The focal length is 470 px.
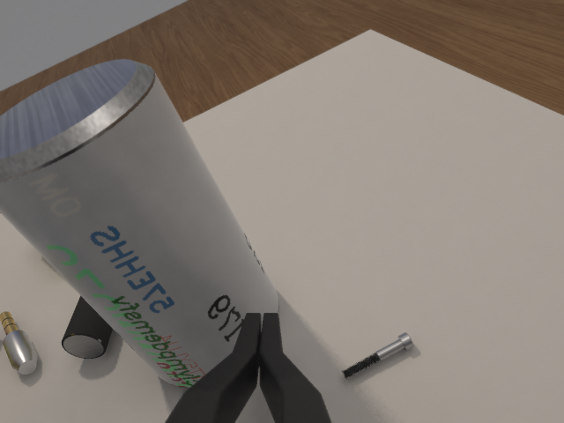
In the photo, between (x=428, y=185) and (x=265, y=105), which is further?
(x=265, y=105)

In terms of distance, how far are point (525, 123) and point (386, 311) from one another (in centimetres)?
13.8

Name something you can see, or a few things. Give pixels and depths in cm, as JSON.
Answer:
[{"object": "bolt", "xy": [381, 354], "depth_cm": 17.6}, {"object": "plug", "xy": [18, 345], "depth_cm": 24.4}, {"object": "can", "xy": [132, 216], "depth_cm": 14.2}]

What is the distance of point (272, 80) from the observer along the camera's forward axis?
0.42 m

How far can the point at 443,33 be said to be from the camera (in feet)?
6.42

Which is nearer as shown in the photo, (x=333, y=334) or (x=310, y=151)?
(x=333, y=334)

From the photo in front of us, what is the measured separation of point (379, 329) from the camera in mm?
190

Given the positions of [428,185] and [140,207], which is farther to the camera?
[428,185]

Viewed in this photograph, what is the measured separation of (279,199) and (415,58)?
166 mm

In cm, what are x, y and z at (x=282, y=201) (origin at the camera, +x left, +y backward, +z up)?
(0.0, -27.8, 0.6)

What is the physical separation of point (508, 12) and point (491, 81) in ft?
1.75

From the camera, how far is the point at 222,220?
172 millimetres

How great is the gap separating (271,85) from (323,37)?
2149 mm

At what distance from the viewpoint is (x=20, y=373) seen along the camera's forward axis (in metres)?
0.24

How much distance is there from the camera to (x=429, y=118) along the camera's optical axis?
0.945 ft

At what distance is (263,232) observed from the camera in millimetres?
262

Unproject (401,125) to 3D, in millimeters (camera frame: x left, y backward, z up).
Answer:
(-75, -293, 54)

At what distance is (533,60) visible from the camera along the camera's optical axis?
1.57 metres
